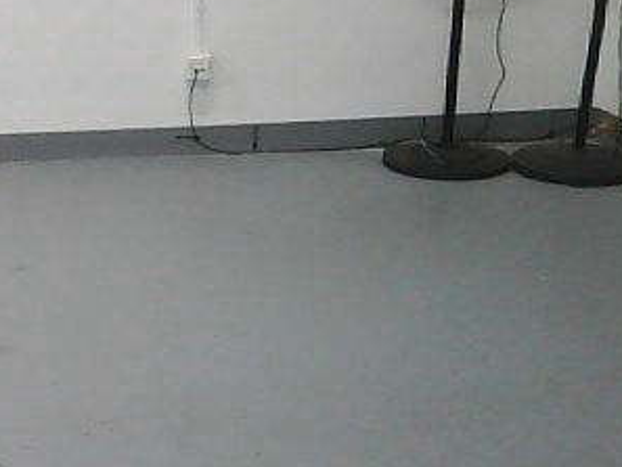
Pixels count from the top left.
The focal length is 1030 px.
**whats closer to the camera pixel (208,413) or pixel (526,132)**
Pixel (208,413)

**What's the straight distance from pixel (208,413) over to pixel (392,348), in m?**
0.47 metres

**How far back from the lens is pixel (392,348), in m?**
2.18 metres

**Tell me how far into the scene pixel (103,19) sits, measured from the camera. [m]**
3.25 metres

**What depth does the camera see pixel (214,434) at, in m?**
1.82 metres

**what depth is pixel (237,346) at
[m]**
2.15 metres

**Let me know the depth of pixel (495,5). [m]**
3.48 metres

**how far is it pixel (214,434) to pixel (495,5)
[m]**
2.12 metres

